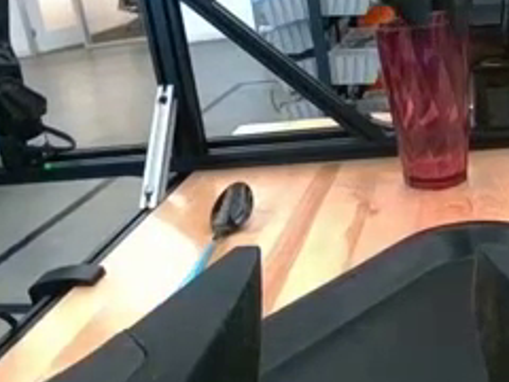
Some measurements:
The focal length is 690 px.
For a 20 centimetres opening, is the cup at (420, 51) narrow enough? (yes/no)
yes
What length does the cup at (420, 51) have? Give it in cm. Digits only.
15.6
